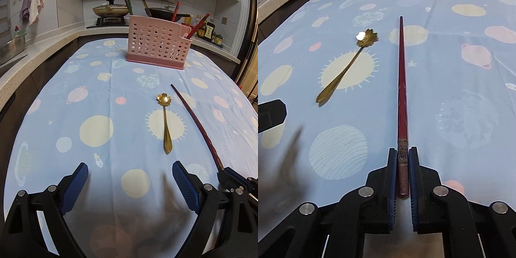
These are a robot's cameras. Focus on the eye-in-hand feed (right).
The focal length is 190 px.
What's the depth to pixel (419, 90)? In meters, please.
0.160 m

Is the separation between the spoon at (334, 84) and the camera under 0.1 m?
nope

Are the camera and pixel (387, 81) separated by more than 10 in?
nope

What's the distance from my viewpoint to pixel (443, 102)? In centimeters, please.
14.9 cm

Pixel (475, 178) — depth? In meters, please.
0.112 m

